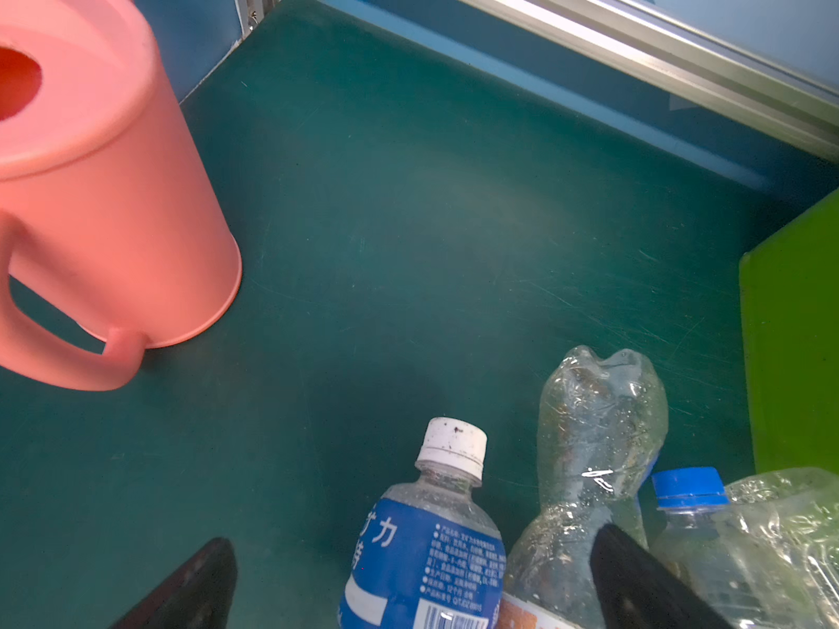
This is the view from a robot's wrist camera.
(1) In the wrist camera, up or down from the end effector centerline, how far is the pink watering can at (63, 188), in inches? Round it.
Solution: up 3 inches
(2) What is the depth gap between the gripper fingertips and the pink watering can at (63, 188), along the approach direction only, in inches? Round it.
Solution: 2 inches
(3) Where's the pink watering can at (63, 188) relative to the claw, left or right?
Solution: left
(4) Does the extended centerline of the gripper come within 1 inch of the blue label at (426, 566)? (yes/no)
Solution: no
